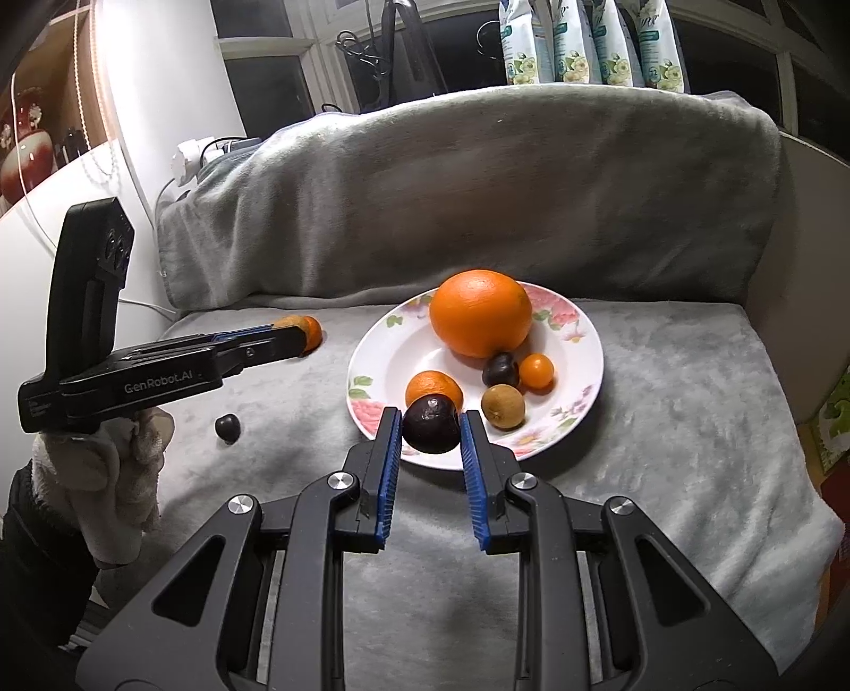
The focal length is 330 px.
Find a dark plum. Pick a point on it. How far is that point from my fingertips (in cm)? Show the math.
Where the fingertips would meet: at (429, 426), depth ≈ 12.9 cm
Dark plum: at (500, 371), depth ≈ 21.0 cm
Ahead = object depth - fingertip depth = 21.0 - 12.9 = 8.1 cm
Right of the fingertips ≈ 4.7 cm
Down from the fingertips ≈ -1.3 cm
Distance = sqrt(ahead^2 + right^2 + down^2) = sqrt(8.1^2 + 4.7^2 + (-1.3)^2) = 9.5 cm
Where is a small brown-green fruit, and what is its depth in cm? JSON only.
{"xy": [503, 407], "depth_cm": 18.5}
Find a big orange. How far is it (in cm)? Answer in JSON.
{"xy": [481, 312], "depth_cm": 21.3}
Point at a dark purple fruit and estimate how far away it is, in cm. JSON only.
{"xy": [431, 424], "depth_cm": 11.4}
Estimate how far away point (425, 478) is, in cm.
18.5
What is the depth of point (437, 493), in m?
0.175
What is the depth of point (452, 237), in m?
0.290
